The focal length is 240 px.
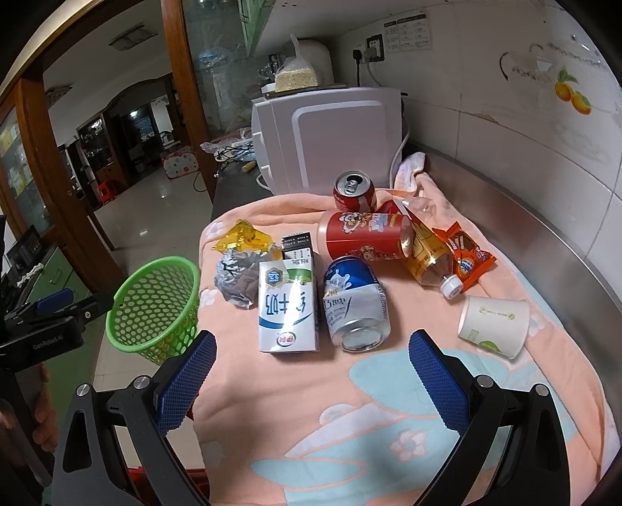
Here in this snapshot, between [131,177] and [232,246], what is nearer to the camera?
[232,246]

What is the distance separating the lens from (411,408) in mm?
204

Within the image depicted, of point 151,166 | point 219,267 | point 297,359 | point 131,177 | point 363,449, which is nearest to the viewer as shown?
point 363,449

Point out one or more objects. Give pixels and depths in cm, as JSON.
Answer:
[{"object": "paper cup", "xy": [494, 325], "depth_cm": 20.1}, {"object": "peach blanket", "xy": [311, 408], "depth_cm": 22.2}, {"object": "red tube", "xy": [363, 241], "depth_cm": 29.2}, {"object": "white milk carton", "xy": [287, 311], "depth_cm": 25.5}, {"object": "yellow wrapper", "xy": [243, 239], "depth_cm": 33.6}, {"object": "orange wrapper", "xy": [469, 256], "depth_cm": 29.4}]

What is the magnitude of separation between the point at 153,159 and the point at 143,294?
5598 millimetres

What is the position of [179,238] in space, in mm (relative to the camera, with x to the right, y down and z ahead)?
(-1216, -246, 1975)

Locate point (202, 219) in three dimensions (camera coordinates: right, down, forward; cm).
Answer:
(-106.5, -45.4, 216.8)

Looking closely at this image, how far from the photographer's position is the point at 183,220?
2233 millimetres

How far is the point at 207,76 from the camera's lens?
813 mm

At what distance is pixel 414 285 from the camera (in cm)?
32.2

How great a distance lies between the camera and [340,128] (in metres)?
0.396

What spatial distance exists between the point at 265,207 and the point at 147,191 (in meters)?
4.194

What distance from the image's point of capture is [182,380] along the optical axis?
0.245ft

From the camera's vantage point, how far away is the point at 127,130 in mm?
3512

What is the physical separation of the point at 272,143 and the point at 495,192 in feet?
1.314

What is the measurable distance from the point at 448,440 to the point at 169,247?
2258mm

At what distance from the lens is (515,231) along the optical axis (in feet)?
0.900

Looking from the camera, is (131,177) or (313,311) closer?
(313,311)
